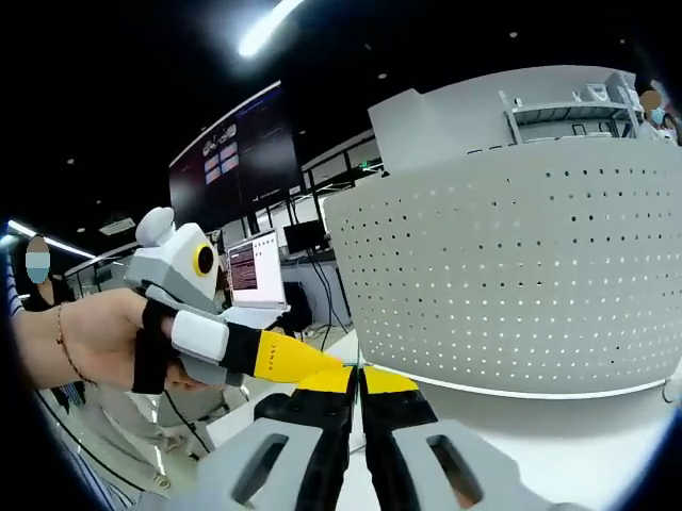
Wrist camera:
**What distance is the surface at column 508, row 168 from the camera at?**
It's about 19.9 cm away.

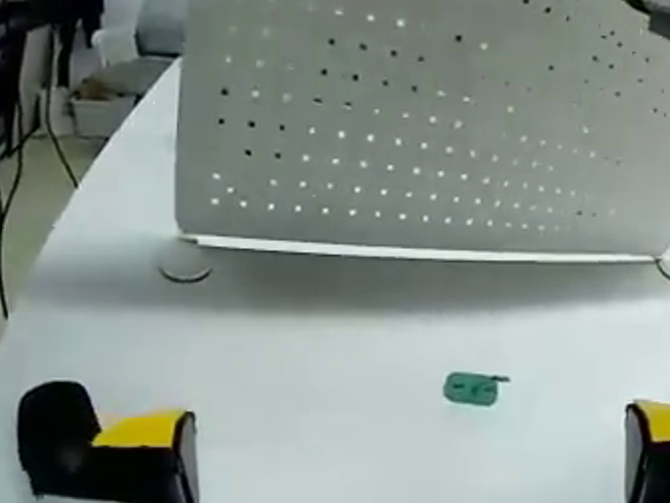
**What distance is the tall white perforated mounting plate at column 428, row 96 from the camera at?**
It's about 33.7 cm away.

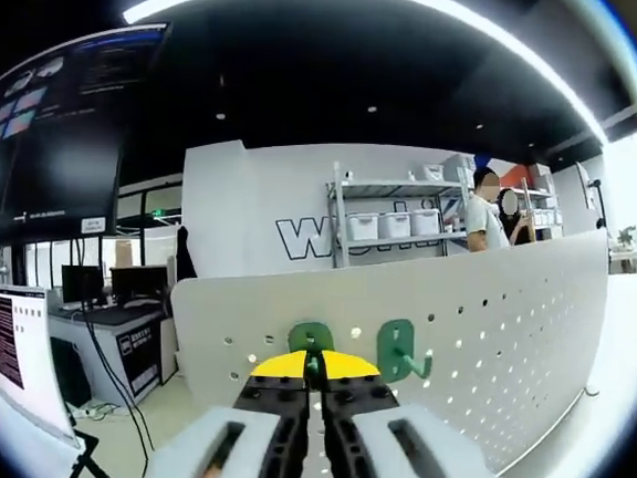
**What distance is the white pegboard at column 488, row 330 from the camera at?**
It's about 13.7 cm away.

